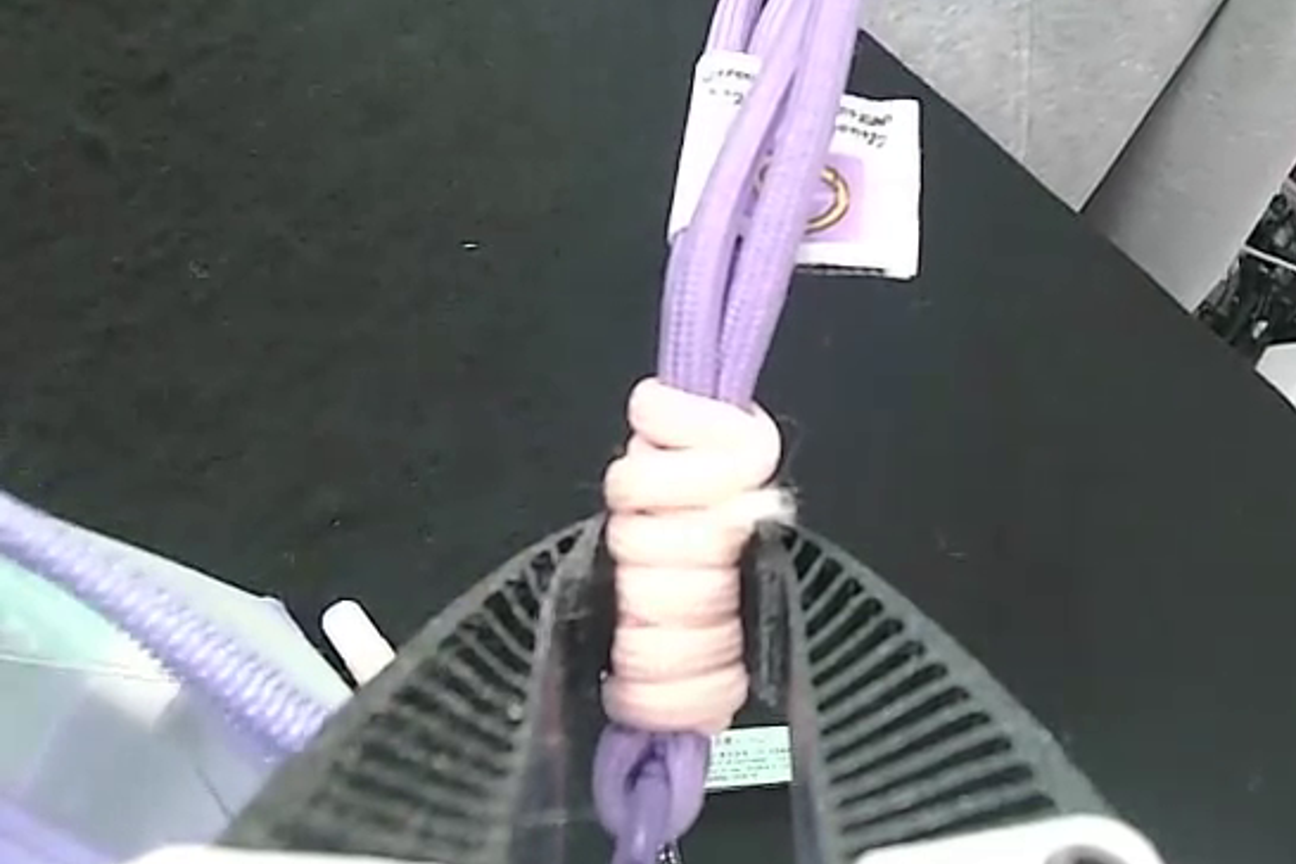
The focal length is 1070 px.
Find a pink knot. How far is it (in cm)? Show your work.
Pixel: (689, 456)
Endpoints: (637, 724), (723, 405)
Size in the image = sqrt((723 - 637)**2 + (724 - 405)**2) = 330 px
Real size ~ 3.8 cm
Depth = focal length * real size / size in the image = 1070 * 3.8 / 330 = 12.3 cm
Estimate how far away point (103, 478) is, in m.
0.301
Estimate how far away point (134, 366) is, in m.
0.316
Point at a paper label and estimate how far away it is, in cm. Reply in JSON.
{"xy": [886, 188], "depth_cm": 14.7}
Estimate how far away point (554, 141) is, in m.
0.395
